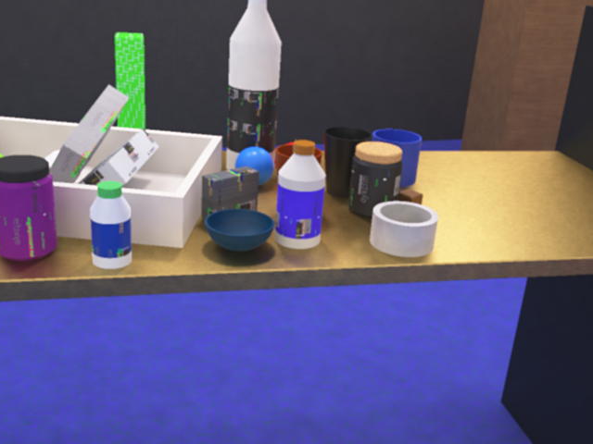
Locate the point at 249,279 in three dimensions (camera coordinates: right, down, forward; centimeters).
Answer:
(-6.2, 7.6, 94.7)

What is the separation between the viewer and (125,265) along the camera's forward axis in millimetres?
931

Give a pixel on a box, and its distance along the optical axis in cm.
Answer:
(122, 161), 107.2 cm

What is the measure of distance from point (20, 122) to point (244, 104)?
0.386 meters

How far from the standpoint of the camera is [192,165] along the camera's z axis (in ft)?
4.099

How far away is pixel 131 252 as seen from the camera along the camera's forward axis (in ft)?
3.081

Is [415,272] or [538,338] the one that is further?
[538,338]

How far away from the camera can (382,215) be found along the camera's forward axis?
1.022 metres

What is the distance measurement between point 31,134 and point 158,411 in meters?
0.788

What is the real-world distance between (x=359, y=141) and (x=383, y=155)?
8.4 cm

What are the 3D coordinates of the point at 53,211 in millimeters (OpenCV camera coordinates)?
(-315, -14, 933)

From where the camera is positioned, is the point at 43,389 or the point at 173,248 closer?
the point at 173,248

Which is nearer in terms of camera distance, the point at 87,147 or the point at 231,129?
the point at 87,147

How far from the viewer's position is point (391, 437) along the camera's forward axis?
1.699 meters

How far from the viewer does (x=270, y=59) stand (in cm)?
121.5

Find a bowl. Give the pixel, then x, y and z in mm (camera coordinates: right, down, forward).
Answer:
(239, 226), at (-83, 6, 1042)

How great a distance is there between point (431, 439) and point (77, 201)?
1097 millimetres

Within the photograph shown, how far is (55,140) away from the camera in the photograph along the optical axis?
1.252 metres

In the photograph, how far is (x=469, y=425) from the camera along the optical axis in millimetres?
1759
